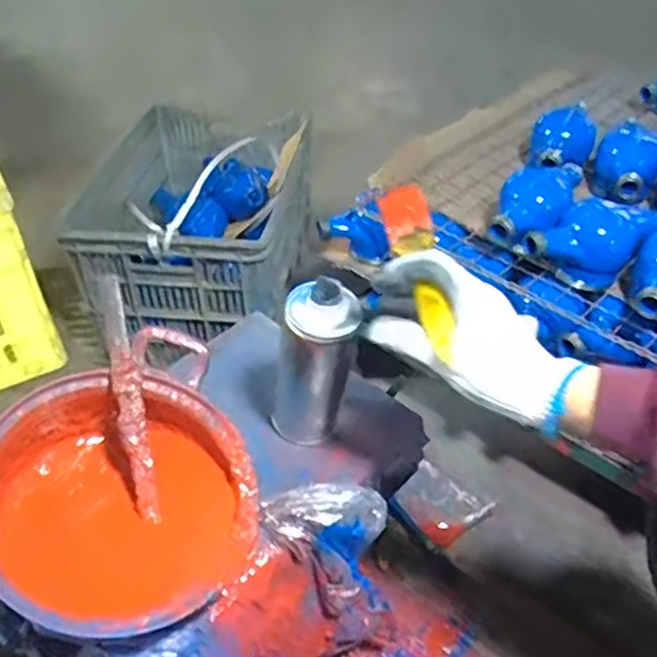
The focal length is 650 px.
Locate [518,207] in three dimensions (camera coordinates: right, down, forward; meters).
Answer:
(0.224, -0.142, 0.771)

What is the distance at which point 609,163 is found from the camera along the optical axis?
904mm

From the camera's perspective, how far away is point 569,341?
737 mm

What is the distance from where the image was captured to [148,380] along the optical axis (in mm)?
546

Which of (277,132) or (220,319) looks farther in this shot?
(277,132)

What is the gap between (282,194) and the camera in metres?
1.114

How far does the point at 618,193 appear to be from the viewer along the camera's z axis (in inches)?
34.22

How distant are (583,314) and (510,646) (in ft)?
1.245

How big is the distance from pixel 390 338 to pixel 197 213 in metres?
0.699

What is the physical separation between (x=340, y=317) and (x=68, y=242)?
56.2 cm

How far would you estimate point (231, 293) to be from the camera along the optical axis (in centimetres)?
97.8

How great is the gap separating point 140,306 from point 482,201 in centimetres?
52.8

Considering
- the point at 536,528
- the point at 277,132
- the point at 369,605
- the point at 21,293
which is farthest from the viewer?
the point at 277,132

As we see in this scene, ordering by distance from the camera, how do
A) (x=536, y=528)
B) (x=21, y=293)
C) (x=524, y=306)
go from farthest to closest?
(x=21, y=293)
(x=536, y=528)
(x=524, y=306)

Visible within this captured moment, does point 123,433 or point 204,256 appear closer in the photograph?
point 123,433

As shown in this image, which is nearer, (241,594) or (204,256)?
(241,594)

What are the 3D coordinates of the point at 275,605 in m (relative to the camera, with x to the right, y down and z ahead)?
(-0.043, 0.227, 0.536)

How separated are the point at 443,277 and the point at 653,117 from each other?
3.012ft

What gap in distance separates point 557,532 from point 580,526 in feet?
0.110

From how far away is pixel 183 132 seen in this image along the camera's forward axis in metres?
1.289

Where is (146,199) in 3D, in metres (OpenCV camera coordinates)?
(-0.363, -0.257, 1.305)

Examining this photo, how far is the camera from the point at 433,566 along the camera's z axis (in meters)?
0.803

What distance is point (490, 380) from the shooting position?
1.442 feet
